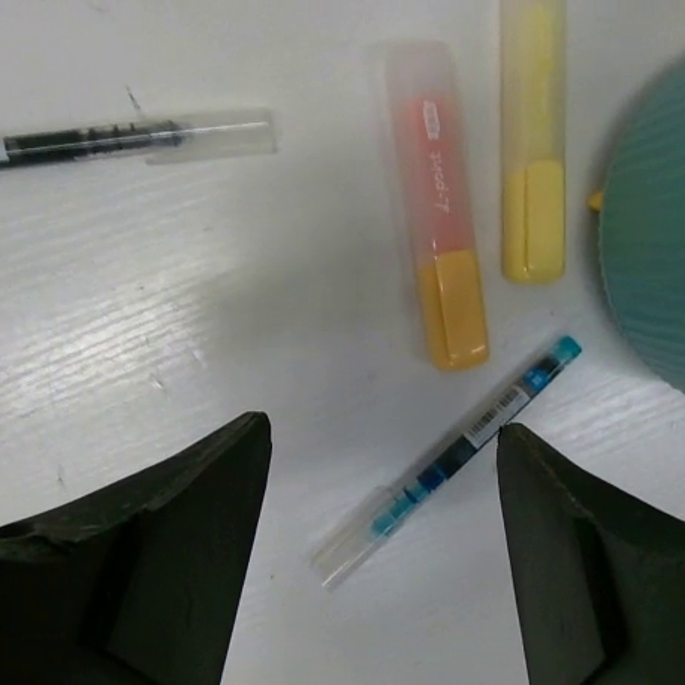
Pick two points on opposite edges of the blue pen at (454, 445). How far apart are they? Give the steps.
Real size: about 14.1 cm
Edge pixels: (320, 574), (568, 337)
Size in pixels = sqrt((568 - 320)^2 + (574 - 337)^2) = 343 px
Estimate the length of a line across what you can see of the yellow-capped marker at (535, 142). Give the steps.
Real size: about 2.2 cm
Edge pixels: (503, 142), (563, 142)
Size in pixels = 563 - 503 = 60 px
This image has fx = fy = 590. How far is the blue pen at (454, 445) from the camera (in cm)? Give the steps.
Distance from the camera = focal length * real size / size in pixels = 590 * 14.1 / 343 = 24.3 cm
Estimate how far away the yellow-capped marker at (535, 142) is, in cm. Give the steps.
Distance from the camera = focal length * real size / size in pixels = 590 * 2.2 / 60 = 21.6 cm
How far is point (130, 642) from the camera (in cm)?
7.6
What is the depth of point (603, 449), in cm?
25.8
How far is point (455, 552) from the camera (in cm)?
25.2
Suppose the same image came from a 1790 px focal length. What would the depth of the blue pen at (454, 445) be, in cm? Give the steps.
Distance from the camera = focal length * real size / size in pixels = 1790 * 14.1 / 343 = 73.6 cm
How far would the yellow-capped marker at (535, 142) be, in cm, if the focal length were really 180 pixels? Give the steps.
Distance from the camera = focal length * real size / size in pixels = 180 * 2.2 / 60 = 6.6 cm
